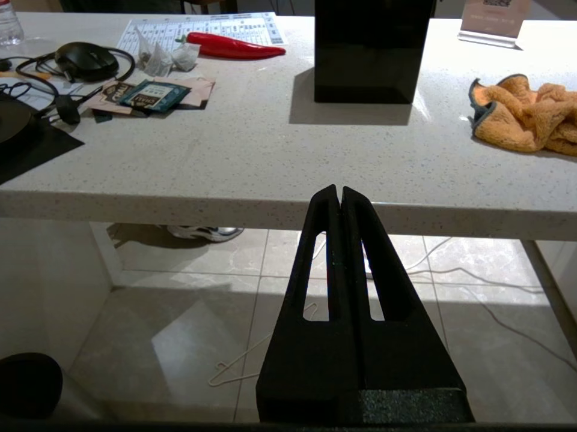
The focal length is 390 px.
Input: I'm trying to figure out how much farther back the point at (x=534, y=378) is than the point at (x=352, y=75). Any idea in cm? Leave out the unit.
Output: 65.8
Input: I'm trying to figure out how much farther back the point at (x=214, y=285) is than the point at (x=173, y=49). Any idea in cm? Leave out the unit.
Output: 84.2
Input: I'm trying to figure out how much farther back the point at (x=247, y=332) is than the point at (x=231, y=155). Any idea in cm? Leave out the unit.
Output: 92.0
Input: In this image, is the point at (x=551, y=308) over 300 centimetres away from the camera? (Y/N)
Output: N.
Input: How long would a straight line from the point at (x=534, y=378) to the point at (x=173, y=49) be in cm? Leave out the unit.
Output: 133.4
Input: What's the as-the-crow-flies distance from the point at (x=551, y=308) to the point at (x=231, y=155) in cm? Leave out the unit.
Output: 140.0
